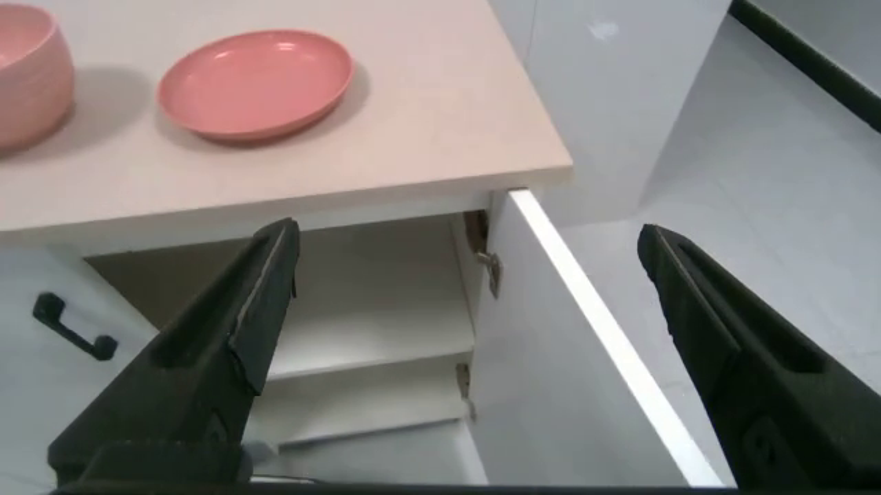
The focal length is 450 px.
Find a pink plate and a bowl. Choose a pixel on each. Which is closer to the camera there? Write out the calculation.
Pink plate: pixel (262, 81), depth: about 41.9 cm
Bowl: pixel (35, 52), depth: about 35.0 cm
Depths: 35.0 < 41.9
Closer to the camera: bowl
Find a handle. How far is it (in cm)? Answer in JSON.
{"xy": [50, 304], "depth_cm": 41.4}
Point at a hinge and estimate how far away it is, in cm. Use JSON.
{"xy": [482, 215], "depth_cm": 45.9}
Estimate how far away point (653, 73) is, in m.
1.01
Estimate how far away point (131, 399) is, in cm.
6.7
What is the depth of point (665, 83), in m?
1.04
